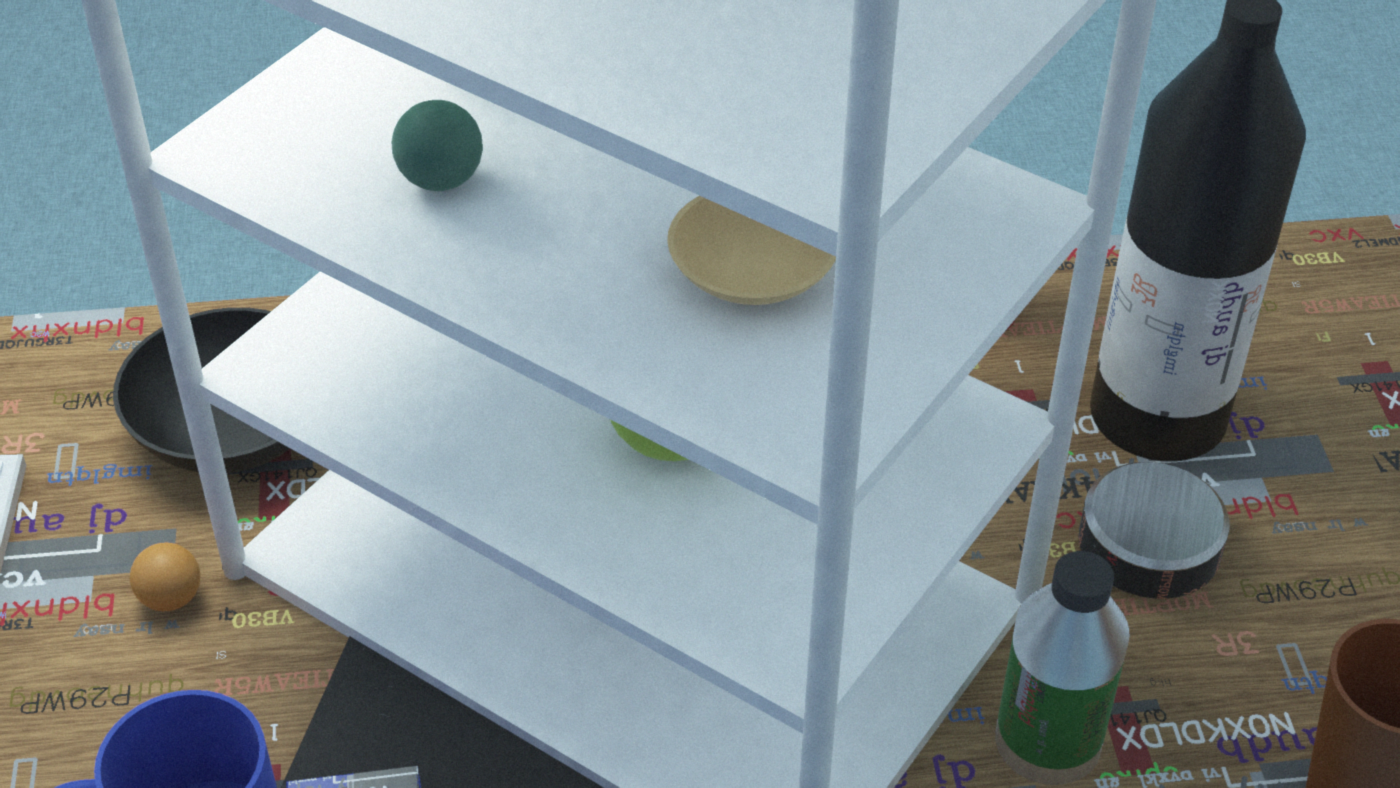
From the bowl at (742, 255) to the ball at (437, 145) it is 15.1cm.
Looking through the camera, the bottle at (1199, 242) is about 117.0cm away.
Measured from the camera, the spot at pixel (239, 392) is 111.0cm away.
Measured point to point, the spot at pixel (239, 392) and the bottle at (1199, 242) are 54.0cm apart.
The distance between the camera and the bowl at (742, 255) comes out to 95.8cm.
The direct distance between the spot at pixel (967, 190) and the spot at pixel (1153, 399) works out to 32.0cm.
From the lens, the spot at pixel (967, 190) is about 99.8cm away.
